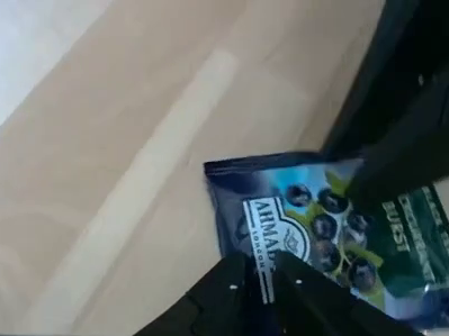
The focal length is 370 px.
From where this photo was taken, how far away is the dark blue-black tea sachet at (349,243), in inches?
4.3

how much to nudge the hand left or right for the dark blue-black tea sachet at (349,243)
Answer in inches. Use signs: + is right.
1.2

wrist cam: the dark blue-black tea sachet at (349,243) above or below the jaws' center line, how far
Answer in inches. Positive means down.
-0.3

